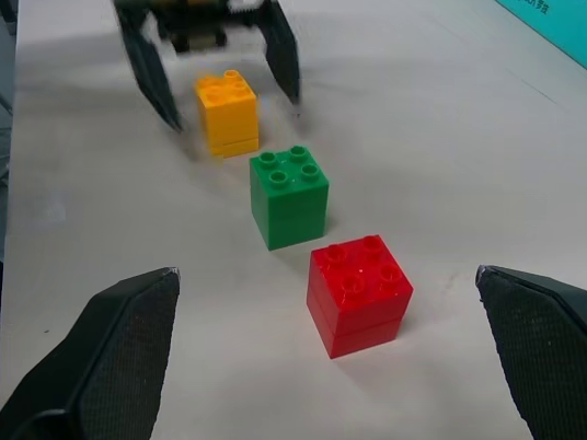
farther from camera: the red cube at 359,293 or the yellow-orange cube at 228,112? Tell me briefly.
Probably the yellow-orange cube.
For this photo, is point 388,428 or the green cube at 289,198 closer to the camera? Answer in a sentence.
Point 388,428 is in front.
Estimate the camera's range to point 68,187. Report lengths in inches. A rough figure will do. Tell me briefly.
Approximately 9 inches.
